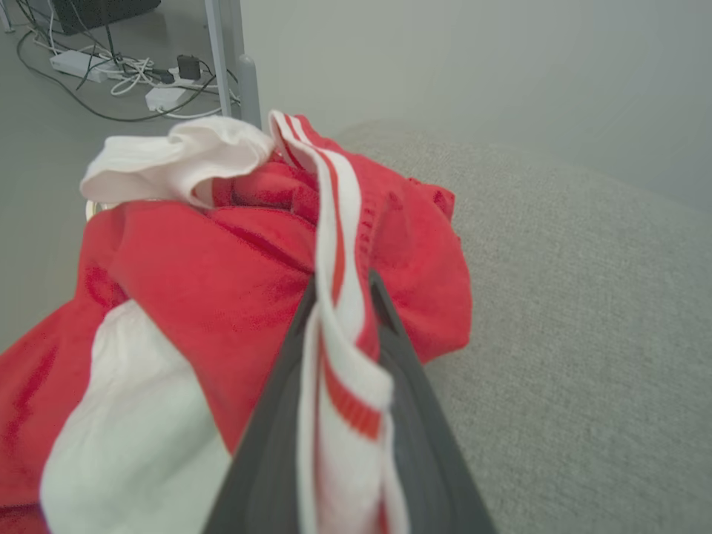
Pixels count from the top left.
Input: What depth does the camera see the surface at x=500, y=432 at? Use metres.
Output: About 0.163 m from the camera.
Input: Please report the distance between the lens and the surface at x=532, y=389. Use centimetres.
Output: 17.8 cm or so.
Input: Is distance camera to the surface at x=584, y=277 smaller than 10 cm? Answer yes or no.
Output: No.
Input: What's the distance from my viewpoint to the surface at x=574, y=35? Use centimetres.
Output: It's roughly 44.8 cm from the lens.
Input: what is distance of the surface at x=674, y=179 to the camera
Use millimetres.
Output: I'd estimate 493 mm.
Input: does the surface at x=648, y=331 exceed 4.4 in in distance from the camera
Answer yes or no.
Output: Yes.
